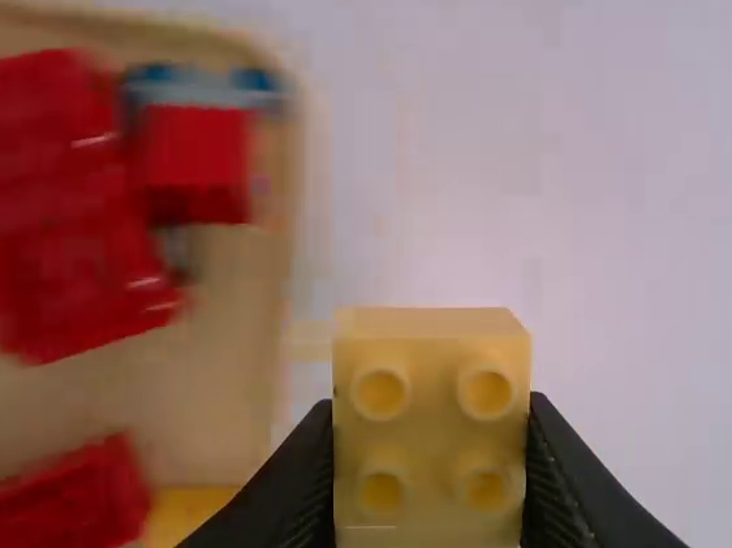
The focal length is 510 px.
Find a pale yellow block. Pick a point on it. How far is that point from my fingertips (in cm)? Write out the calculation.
Where the fingertips would meet: at (430, 426), depth ≈ 9.5 cm
Pale yellow block: at (433, 380), depth ≈ 8.0 cm
Ahead = object depth − fingertip depth = 8.0 − 9.5 = -1.5 cm
Right of the fingertips ≈ 0.0 cm
Down from the fingertips ≈ -1.3 cm
Straight-line distance = √(ahead² + right² + down²) = √((-1.5)² + 0.0² + (-1.3)²) = 2.0 cm
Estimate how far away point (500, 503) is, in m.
0.080
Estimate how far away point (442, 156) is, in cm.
20.9
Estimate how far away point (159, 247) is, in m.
0.174
